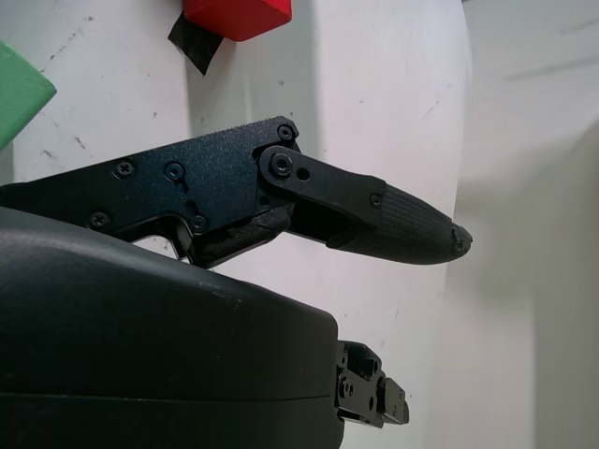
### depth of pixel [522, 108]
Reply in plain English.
I'd say 85.8 centimetres.

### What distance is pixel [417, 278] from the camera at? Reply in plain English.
That's 54.7 centimetres.

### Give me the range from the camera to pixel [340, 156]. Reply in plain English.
It's 36.7 centimetres away.

